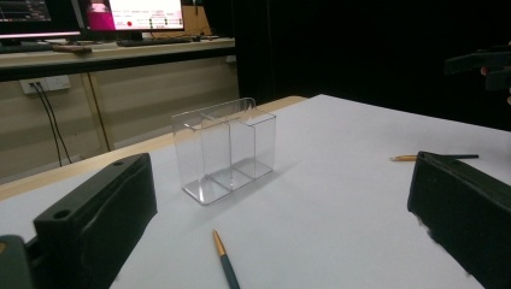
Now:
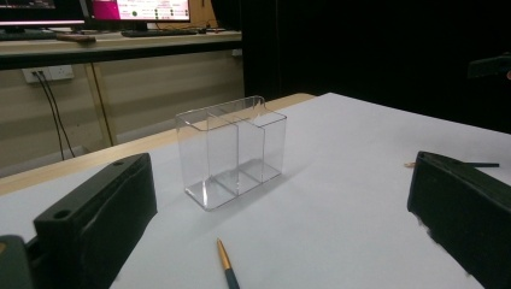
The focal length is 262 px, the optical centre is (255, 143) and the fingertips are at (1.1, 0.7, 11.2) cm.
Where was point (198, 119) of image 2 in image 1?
[193, 122]
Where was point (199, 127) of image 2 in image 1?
[193, 126]
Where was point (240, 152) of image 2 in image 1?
[233, 150]
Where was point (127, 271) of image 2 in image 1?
[127, 269]
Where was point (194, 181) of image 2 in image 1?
[191, 179]
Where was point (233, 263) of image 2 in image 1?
[228, 251]
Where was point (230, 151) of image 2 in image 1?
[224, 150]
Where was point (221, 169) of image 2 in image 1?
[215, 167]
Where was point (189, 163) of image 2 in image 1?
[186, 162]
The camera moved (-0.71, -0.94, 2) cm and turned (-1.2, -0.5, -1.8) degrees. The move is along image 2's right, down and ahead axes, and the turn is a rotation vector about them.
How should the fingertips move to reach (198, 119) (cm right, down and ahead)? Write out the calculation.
Same point in image 1: (193, 122)
Lens distortion: small
With the camera's turn undone = (193, 122) rotated by (1.2, 0.5, 1.8) degrees = (196, 115)
Parallax in y = 115 - 119 = -4 px, too small to triangulate
Depth by eye ~ 30.7 cm
Right of the camera = (x - centre x) * depth / focal length = (198 - 255) * 30.7 / 262 = -6.7 cm
Down from the camera = (y - centre y) * depth / focal length = (119 - 143) * 30.7 / 262 = -2.8 cm
Offset = (right, down, depth) - fingertips = (-6.7, -2.8, 30.7) - (1.1, 0.7, 11.2) = (-7.8, -3.5, 19.5) cm
Between the fingers? no
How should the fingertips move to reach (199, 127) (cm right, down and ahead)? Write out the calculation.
Same point in image 1: (193, 126)
Lens distortion: small
With the camera's turn undone = (193, 126) rotated by (1.2, 0.5, 1.8) degrees = (196, 119)
Parallax in y = 119 - 127 = -8 px, too small to triangulate
Depth by eye ~ 31.0 cm
Right of the camera = (x - centre x) * depth / focal length = (199 - 255) * 31.0 / 262 = -6.6 cm
Down from the camera = (y - centre y) * depth / focal length = (127 - 143) * 31.0 / 262 = -1.9 cm
Offset = (right, down, depth) - fingertips = (-6.6, -1.9, 31.0) - (1.1, 0.7, 11.2) = (-7.7, -2.6, 19.8) cm
Between the fingers? no
